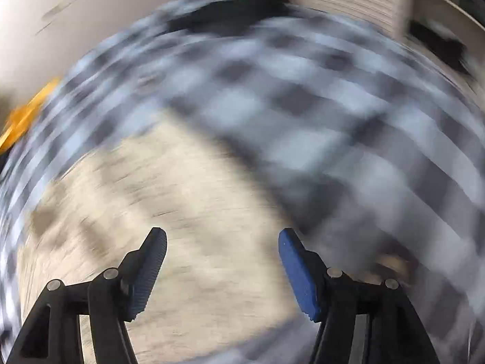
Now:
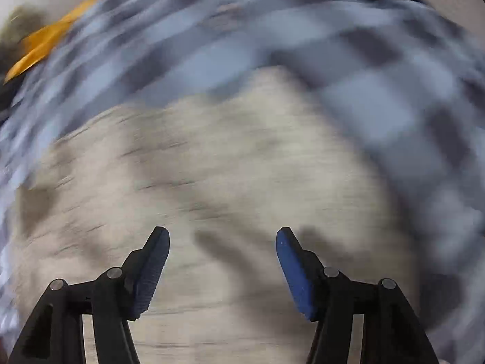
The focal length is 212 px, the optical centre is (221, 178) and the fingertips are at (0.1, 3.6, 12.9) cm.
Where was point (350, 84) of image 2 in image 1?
[216, 109]
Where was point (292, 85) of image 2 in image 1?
[174, 116]
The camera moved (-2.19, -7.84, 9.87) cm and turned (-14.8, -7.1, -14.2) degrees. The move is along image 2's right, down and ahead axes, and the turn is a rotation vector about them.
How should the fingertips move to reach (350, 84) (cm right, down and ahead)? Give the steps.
In image 1: (216, 109)
Lens distortion: too large to triangulate
Depth by eye: about 17.4 cm
Right of the camera: about 13.3 cm
Down from the camera: about -9.7 cm
From the fingertips = (right, down, depth) - fingertips = (13.3, -9.7, 17.4) - (0.1, 3.6, 12.9) = (13.2, -13.3, 4.5) cm
If I closed now, would that point be between the fingertips? no
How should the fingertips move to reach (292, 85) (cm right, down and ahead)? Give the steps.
In image 1: (174, 116)
Lens distortion: too large to triangulate
Depth by eye: about 18.0 cm
Right of the camera: about 6.8 cm
Down from the camera: about -8.9 cm
From the fingertips = (right, down, depth) - fingertips = (6.8, -8.9, 18.0) - (0.1, 3.6, 12.9) = (6.7, -12.5, 5.1) cm
If I closed now, would that point be between the fingertips? no
